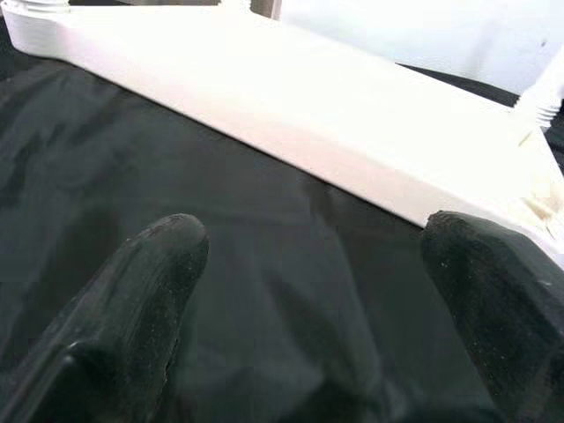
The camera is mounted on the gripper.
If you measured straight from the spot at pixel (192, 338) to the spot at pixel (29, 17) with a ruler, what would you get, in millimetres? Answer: 264 millimetres
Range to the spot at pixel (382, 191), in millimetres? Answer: 234 millimetres
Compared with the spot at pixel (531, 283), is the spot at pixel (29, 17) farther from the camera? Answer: Yep
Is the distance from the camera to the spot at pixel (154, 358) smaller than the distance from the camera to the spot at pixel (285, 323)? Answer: Yep
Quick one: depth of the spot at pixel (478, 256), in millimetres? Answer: 74 millimetres
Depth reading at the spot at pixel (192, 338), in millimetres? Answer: 138 millimetres
